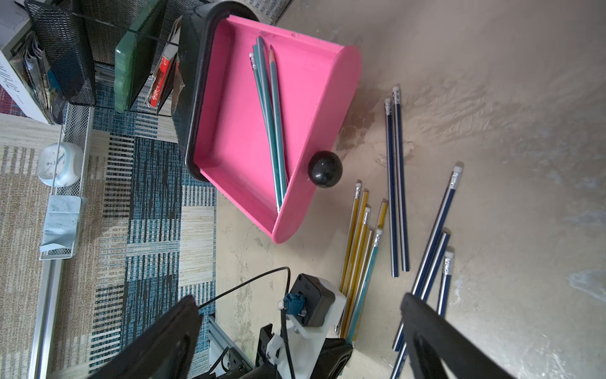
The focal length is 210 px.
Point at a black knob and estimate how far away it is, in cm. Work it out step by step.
Pixel: (325, 169)
Endpoints: (325, 151), (325, 187)
Size in pixels = 187 - 151 = 36 px
True size ≈ 3.0 cm
Depth = focal length × true size / size in pixels = 210 × 3.0 / 36 = 17.5 cm
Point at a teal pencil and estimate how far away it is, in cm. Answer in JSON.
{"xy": [272, 57], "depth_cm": 22.8}
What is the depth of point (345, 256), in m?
0.291
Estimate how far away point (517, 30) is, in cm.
17.0
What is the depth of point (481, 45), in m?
0.188
